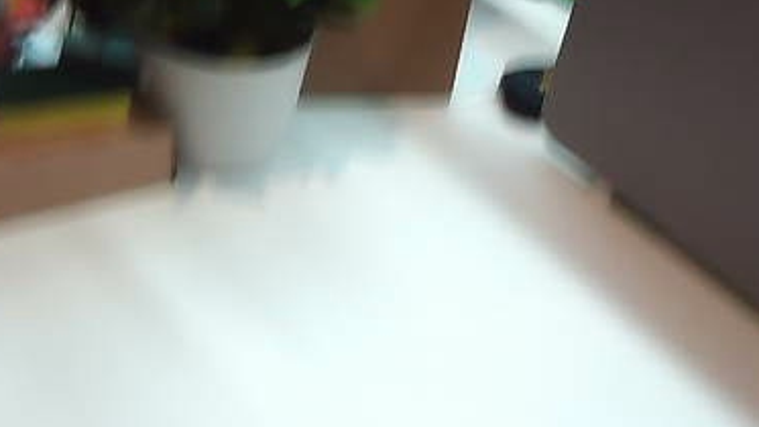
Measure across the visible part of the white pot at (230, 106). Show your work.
Actual size ≈ 11.9 cm
Edges: (157, 108), (296, 106)
Size in the image = √((296 - 157)² + (108 - 106)²) = 139 px
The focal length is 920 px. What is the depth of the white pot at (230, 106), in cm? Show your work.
Depth = focal length × actual size / size in the image = 920 × 11.9 / 139 = 78.8 cm
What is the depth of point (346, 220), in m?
0.838
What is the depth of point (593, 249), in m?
0.873
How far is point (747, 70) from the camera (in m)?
0.743
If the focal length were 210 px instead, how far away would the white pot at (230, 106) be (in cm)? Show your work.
Depth = focal length × actual size / size in the image = 210 × 11.9 / 139 = 18.0 cm
